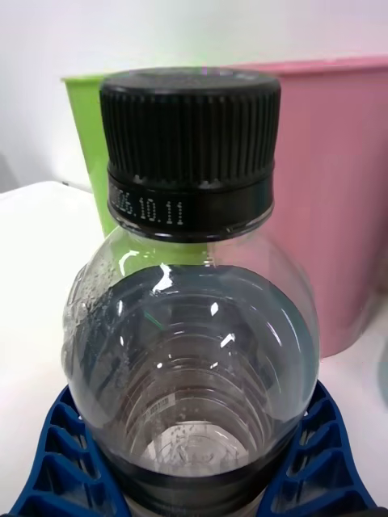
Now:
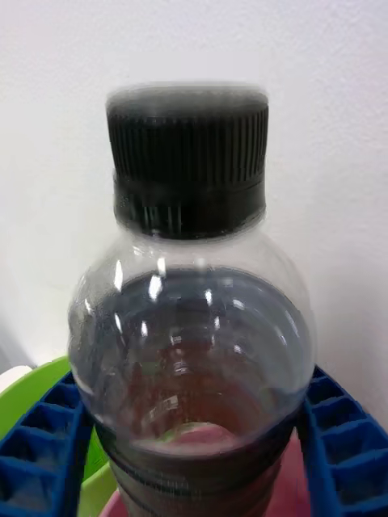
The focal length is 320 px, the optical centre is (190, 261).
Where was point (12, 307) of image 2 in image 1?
[49, 103]
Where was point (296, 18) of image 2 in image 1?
out of view
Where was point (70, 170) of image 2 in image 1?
out of view
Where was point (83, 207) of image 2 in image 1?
out of view
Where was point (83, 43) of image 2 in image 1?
out of view
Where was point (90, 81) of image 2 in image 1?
out of view
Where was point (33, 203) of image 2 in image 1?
out of view
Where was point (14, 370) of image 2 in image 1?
[39, 184]
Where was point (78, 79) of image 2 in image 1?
out of view
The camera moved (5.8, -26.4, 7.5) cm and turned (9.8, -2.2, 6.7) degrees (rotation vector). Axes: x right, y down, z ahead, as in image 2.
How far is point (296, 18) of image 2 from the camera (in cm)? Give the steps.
Same point in image 1: out of view, so can't triangulate
Depth by eye ≈ 22.4 cm
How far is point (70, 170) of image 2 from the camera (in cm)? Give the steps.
Same point in image 1: out of view, so can't triangulate
Depth by eye ≈ 37.4 cm
